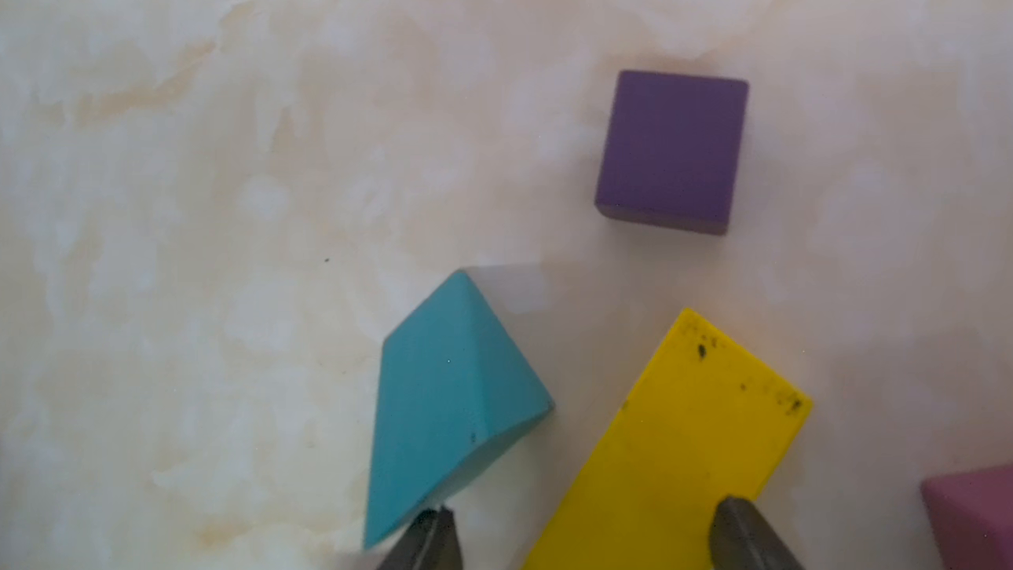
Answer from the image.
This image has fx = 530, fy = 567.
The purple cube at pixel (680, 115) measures 1.1 inches across.
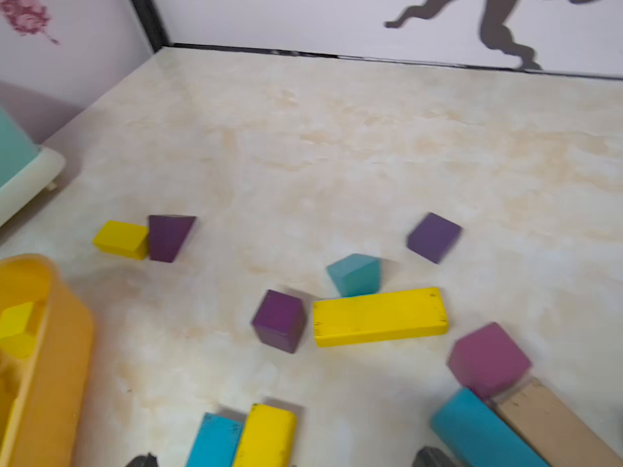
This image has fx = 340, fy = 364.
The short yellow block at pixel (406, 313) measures 1.2 inches across.
